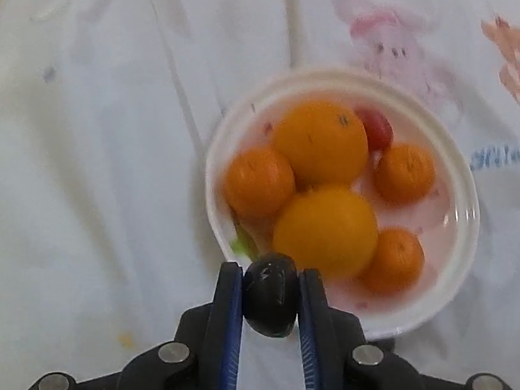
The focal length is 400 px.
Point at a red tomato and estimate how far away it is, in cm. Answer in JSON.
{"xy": [378, 127], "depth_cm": 27.8}
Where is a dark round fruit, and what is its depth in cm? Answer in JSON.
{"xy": [271, 292], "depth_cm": 10.8}
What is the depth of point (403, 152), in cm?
26.8
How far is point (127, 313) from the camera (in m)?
0.203
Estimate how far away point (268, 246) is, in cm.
24.3
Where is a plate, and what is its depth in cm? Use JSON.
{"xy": [445, 220], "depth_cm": 27.5}
